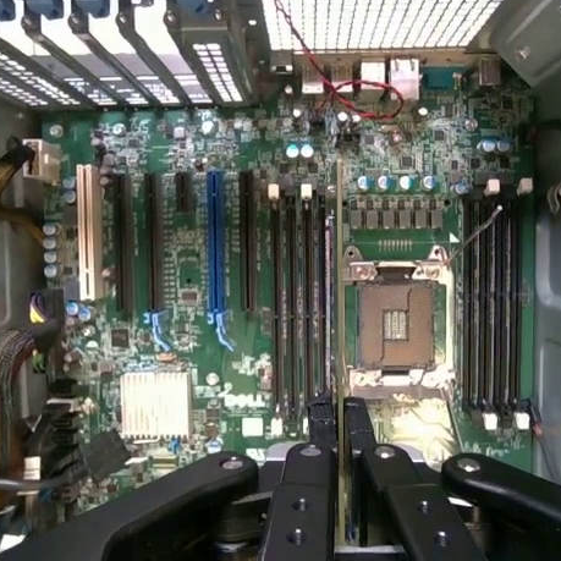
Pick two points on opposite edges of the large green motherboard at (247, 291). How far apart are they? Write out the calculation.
True size ~ 30.5 cm
Opposite edges: (66, 308), (532, 266)
Apparent size = sqrt((532 - 66)**2 + (308 - 266)**2) = 468 px
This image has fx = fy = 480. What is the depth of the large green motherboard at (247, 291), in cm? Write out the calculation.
Depth = focal length * true size / apparent size = 480 * 30.5 / 468 = 31.3 cm
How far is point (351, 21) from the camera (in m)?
0.236
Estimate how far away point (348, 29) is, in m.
0.247
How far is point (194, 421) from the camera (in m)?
0.321
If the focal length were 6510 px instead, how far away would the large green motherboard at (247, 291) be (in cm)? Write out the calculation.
Depth = focal length * true size / apparent size = 6510 * 30.5 / 468 = 424.3 cm
